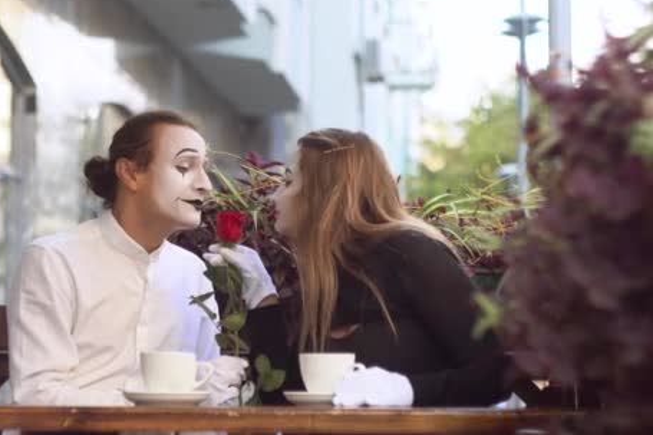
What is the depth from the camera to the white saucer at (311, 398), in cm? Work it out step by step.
Opposite edges: (284, 397), (333, 398)
Actual size across the line of sight: about 9.5 cm
Size in pixels = sqrt((333 - 284)^2 + (398 - 397)^2) = 49 px
Focal length: about 1820 px
Depth = focal length * actual size / size in pixels = 1820 * 9.5 / 49 = 352.9 cm
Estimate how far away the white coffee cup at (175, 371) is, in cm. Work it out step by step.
Opposite edges: (141, 373), (211, 373)
Actual size across the line of sight: about 13.3 cm
Size in pixels = 211 - 141 = 70 px
Depth = focal length * actual size / size in pixels = 1820 * 13.3 / 70 = 345.8 cm
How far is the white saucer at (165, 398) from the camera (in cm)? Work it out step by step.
Opposite edges: (126, 398), (207, 398)
Actual size across the line of sight: about 15.4 cm
Size in pixels = 207 - 126 = 81 px
Depth = focal length * actual size / size in pixels = 1820 * 15.4 / 81 = 346.0 cm
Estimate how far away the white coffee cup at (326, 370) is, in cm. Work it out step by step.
Opposite edges: (299, 365), (355, 365)
Actual size across the line of sight: about 11.0 cm
Size in pixels = 355 - 299 = 56 px
Depth = focal length * actual size / size in pixels = 1820 * 11.0 / 56 = 357.5 cm
